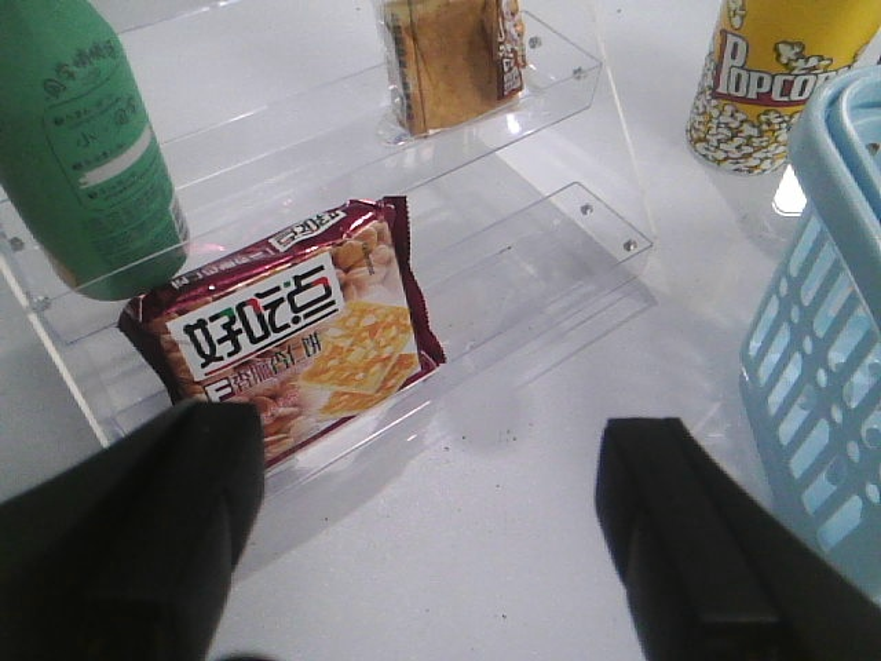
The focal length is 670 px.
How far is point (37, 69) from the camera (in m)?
0.241
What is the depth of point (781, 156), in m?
0.539
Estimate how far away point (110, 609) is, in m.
0.071
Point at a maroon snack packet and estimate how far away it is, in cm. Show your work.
Location: (304, 327)
Endpoints: (171, 398), (414, 276)
Apparent span = sqrt((414 - 171)^2 + (398 - 276)^2) = 272 px
Actual span: about 13.7 cm
Distance from the camera = focal length * actual span / apparent span = 670 * 13.7 / 272 = 33.7 cm
